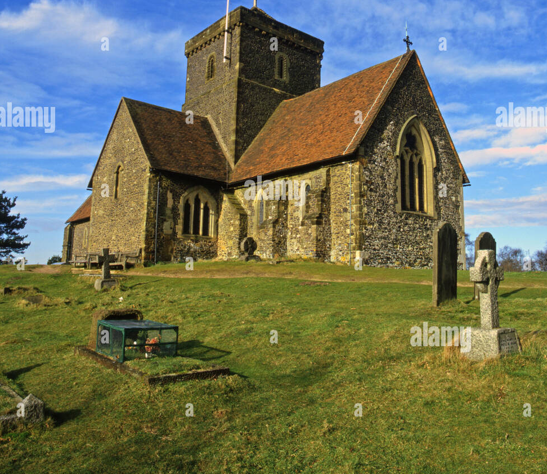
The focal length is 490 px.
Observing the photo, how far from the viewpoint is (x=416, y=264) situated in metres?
21.9

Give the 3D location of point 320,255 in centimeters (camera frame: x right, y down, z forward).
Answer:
(200, 78, 2072)

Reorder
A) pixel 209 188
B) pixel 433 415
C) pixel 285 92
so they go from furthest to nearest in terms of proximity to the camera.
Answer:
pixel 285 92
pixel 209 188
pixel 433 415

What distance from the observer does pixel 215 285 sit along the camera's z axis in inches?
656

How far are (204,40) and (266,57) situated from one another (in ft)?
15.1

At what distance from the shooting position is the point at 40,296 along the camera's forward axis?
16.0 m

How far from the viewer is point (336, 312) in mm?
11149

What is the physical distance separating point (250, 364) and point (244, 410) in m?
2.05

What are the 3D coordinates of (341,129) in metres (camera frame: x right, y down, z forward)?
(3.06, -4.81, 21.54)

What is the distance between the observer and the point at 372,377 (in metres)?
7.53

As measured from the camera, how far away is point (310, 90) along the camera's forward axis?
106 feet

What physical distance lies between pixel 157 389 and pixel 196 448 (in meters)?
1.72

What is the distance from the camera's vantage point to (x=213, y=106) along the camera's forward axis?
3073cm

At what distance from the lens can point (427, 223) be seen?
22696 millimetres

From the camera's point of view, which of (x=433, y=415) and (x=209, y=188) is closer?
(x=433, y=415)

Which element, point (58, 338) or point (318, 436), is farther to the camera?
point (58, 338)

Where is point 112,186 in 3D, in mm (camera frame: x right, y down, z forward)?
(-9278, -2953, 27875)

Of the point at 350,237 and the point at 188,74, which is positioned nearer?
the point at 350,237

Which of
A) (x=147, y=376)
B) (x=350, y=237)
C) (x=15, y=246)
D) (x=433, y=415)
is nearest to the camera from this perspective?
(x=433, y=415)

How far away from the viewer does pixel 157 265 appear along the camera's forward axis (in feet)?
77.6

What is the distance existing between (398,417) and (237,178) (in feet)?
69.6

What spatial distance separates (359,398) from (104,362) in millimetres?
4551

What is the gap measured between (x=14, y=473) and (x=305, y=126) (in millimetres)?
21868
